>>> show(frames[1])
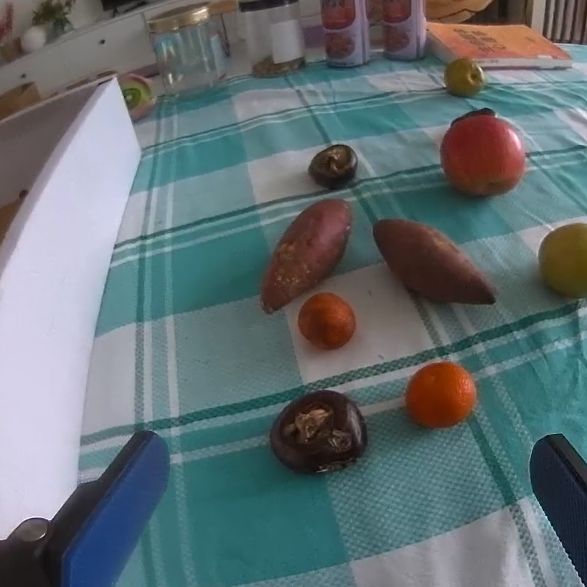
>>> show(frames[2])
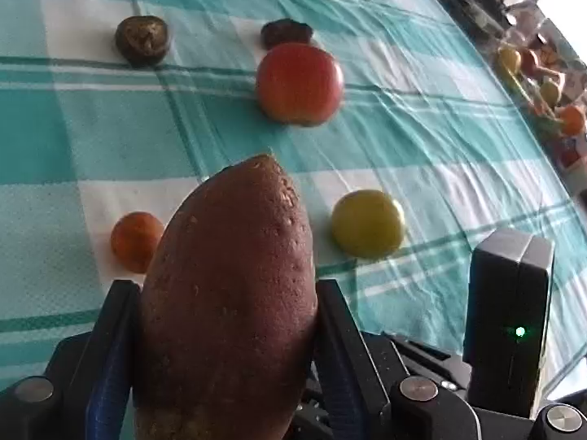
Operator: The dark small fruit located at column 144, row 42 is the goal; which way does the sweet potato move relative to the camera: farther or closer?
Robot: Farther
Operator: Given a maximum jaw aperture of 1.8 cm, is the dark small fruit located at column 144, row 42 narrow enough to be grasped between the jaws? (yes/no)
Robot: No
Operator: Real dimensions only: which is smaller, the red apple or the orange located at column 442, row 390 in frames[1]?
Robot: The orange
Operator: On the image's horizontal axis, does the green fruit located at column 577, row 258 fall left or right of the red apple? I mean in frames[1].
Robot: Right
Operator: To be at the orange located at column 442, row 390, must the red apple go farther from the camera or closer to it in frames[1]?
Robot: Closer
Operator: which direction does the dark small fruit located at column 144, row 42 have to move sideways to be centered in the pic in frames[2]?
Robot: Right
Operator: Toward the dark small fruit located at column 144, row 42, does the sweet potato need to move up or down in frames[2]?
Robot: Up
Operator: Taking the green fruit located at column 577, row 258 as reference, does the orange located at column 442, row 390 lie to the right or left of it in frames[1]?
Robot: Left
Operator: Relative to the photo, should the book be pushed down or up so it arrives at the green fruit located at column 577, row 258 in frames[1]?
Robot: Down
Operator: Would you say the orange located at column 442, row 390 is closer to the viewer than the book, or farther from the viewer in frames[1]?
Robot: Closer
